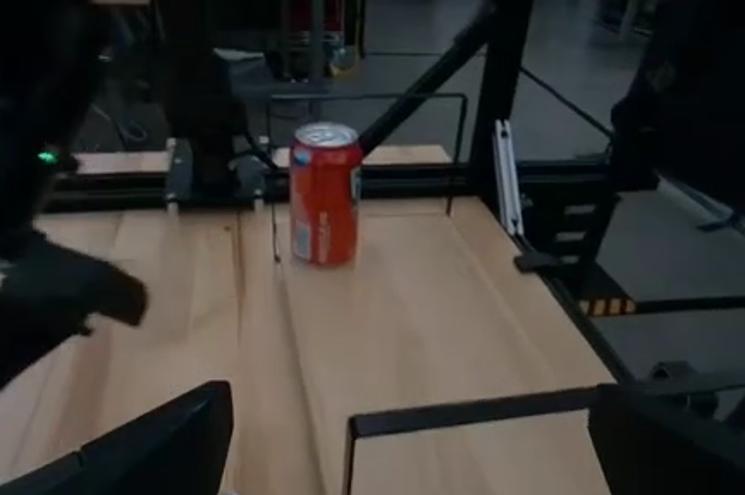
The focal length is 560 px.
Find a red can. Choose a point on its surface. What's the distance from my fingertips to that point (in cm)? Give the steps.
Where the fingertips would meet: at (418, 411), depth ≈ 11.0 cm
Red can: at (326, 153), depth ≈ 48.4 cm
Ahead = object depth − fingertip depth = 48.4 − 11.0 = 37.4 cm
Right of the fingertips ≈ -4.5 cm
Down from the fingertips ≈ -15.9 cm
Total distance = √(ahead² + right² + down²) = √(37.4² + (-4.5)² + (-15.9)²) = 40.9 cm
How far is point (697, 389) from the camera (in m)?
0.265
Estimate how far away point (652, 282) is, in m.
2.259
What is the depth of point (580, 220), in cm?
82.6
